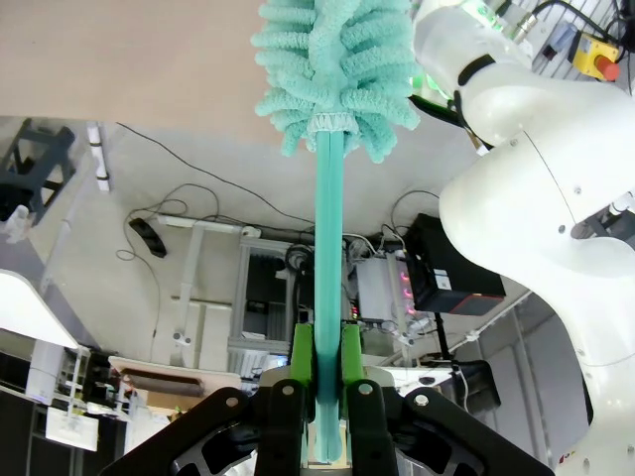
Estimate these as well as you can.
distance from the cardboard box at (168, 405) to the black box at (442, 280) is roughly 60.8 in
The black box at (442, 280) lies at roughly 68.0 in from the camera.
